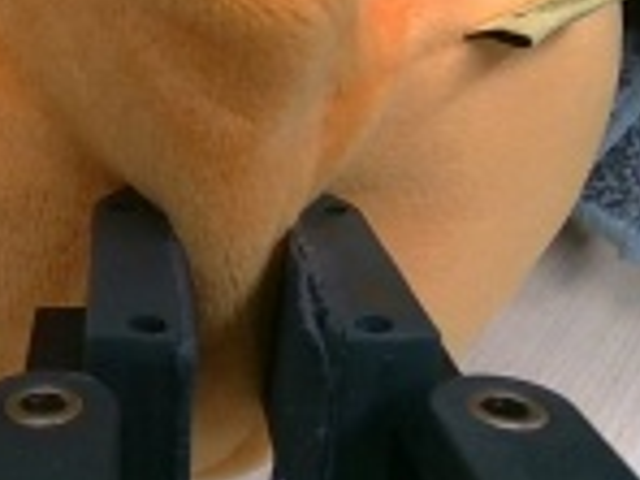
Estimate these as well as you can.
Query: Find the distance between the surface at (127, 339) and the camera. (Unit: mm) A rough figure will do.
Result: roughly 76 mm
Query: Find the distance between the surface at (222, 71) and the camera. (Unit: mm) A rough figure will do.
Result: roughly 85 mm
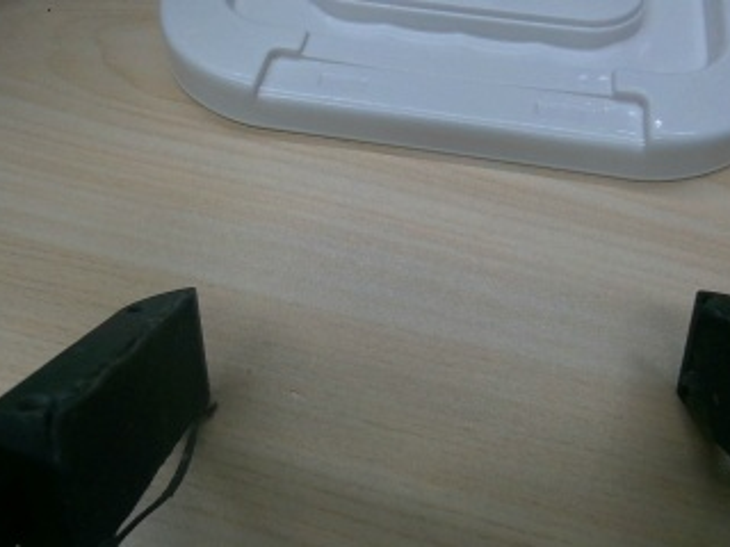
Query: Find the distance between the surface at (347, 64) and the camera. (Unit: mm) A rough figure will do.
Result: roughly 126 mm
Query: Find the distance between the surface at (19, 247) and the camera. (Unit: mm) A rough figure will do.
Result: roughly 118 mm
